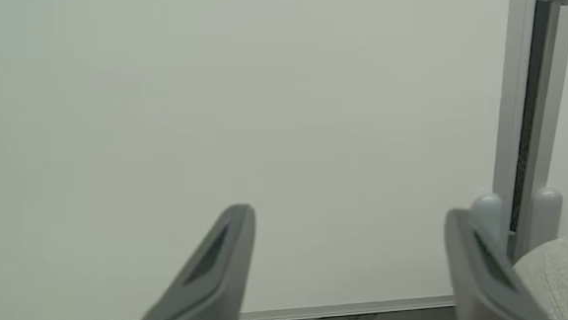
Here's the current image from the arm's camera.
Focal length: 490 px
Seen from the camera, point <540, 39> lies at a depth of 20.1 in.
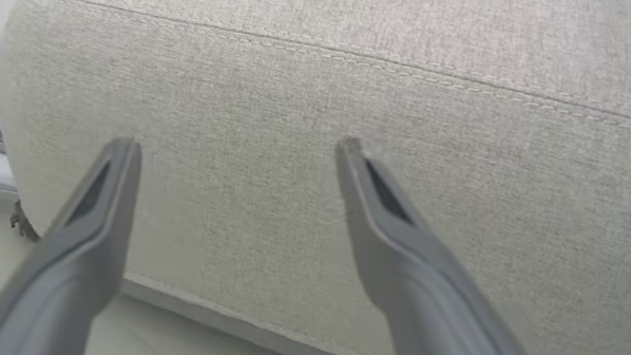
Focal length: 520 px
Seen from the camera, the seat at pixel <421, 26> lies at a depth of 10.6 in.
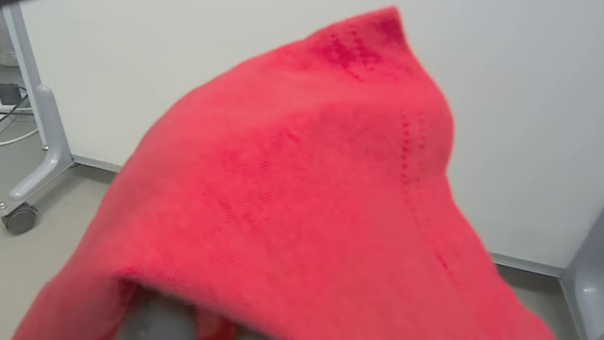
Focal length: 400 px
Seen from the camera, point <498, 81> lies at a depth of 21.0 in.
